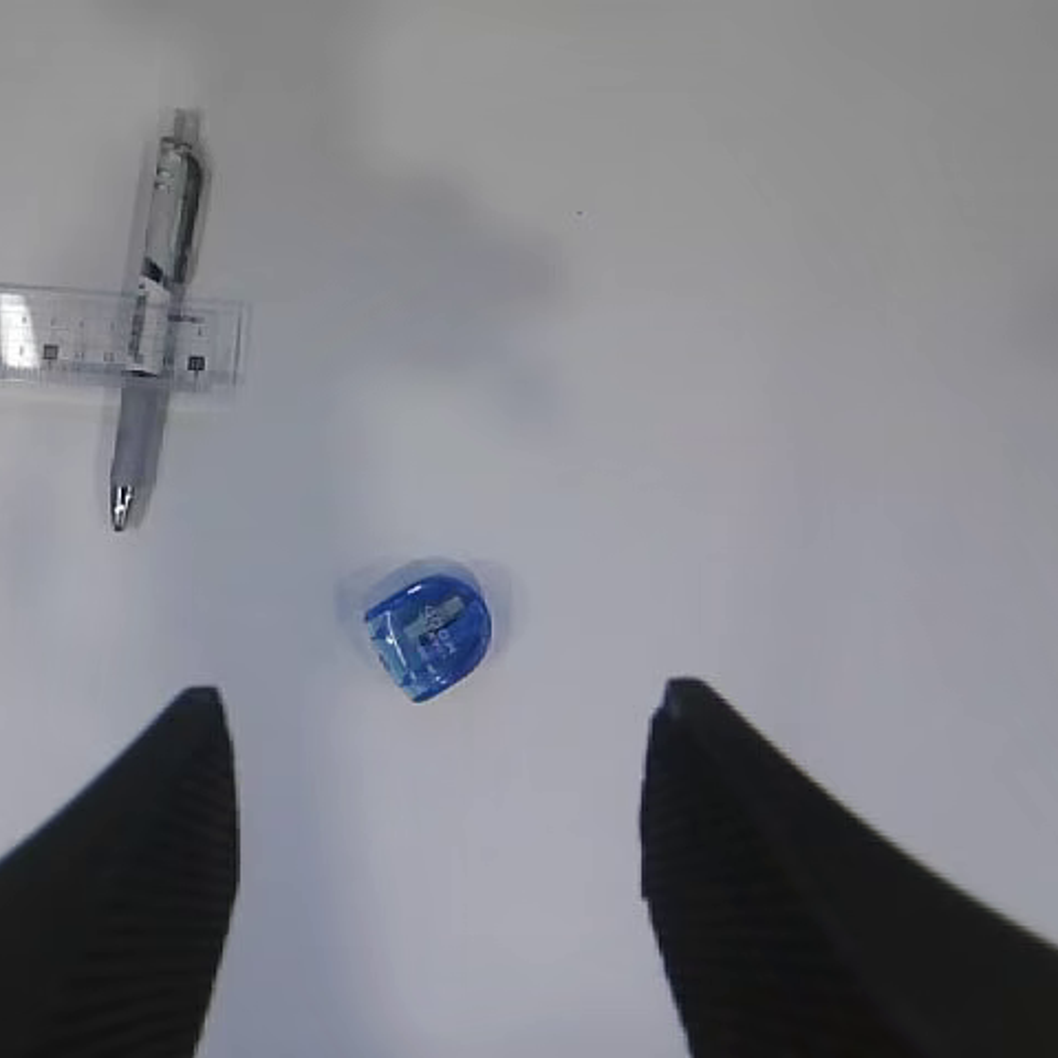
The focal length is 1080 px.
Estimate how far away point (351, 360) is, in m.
0.386
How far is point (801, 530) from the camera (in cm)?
38.0
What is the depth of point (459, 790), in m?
0.376
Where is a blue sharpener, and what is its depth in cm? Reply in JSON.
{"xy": [426, 633], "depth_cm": 36.3}
